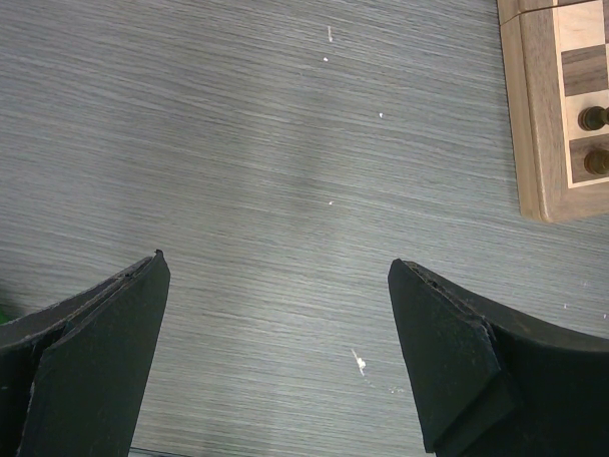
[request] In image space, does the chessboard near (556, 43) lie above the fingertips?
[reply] Yes.
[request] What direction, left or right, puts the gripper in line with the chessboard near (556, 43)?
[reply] right
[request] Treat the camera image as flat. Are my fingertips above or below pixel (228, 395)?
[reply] Above.
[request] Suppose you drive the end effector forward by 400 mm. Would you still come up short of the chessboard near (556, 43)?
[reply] No.
